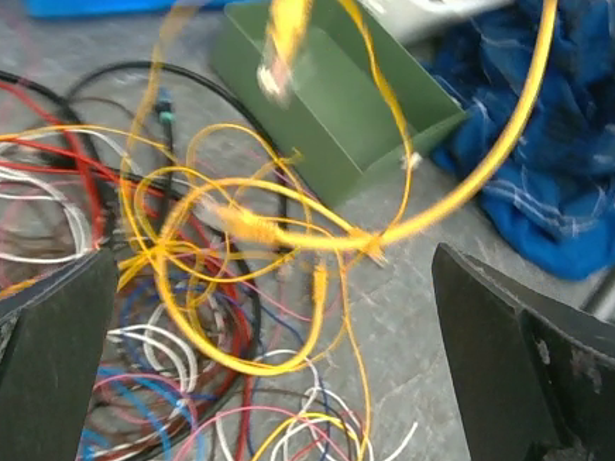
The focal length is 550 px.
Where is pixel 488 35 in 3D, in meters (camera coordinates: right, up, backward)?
(0.205, 0.221, -0.620)

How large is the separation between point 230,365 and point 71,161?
0.575ft

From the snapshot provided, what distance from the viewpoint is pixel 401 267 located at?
492 millimetres

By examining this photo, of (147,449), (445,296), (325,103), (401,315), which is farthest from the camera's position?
(325,103)

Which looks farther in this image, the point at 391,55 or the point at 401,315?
the point at 391,55

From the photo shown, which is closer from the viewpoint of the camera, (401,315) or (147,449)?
(147,449)

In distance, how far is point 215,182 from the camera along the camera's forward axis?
42.0 centimetres

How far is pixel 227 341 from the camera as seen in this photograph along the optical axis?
0.373m

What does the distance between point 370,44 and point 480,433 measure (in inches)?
21.04

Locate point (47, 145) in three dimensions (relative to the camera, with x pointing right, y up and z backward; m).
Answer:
(-0.170, 0.055, -0.349)

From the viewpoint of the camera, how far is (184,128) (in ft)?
1.499

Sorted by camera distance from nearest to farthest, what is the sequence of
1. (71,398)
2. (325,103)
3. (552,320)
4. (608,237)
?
1. (552,320)
2. (71,398)
3. (325,103)
4. (608,237)

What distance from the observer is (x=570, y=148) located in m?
0.603

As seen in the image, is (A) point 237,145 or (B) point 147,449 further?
(A) point 237,145

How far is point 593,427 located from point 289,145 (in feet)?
1.379

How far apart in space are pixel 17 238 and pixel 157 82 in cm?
19.3

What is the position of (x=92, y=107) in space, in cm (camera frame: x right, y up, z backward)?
(-17.0, 9.7, -42.3)

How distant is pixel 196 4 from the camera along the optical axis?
52.4 cm

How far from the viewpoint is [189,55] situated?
50.6 cm

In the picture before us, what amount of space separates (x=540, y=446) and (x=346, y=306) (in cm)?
34.1

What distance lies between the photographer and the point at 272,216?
1.485 feet

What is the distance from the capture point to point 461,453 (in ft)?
1.383

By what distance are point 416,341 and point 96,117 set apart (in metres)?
0.311
